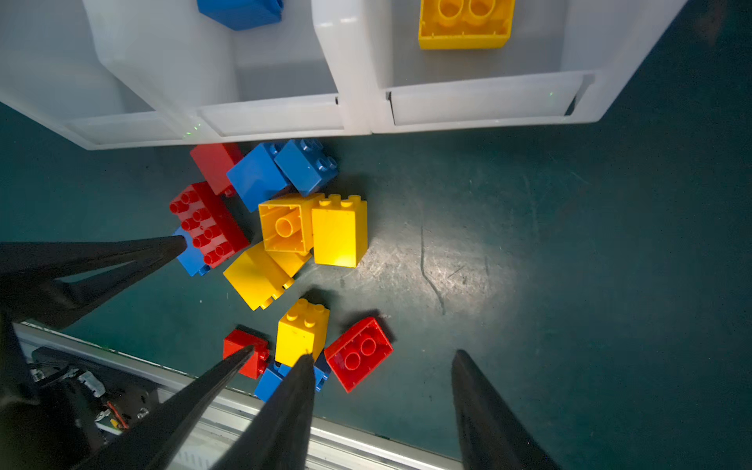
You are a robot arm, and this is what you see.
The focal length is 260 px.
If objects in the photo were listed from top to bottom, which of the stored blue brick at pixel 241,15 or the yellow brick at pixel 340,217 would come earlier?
The stored blue brick.

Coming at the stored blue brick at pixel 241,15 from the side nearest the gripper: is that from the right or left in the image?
Right.

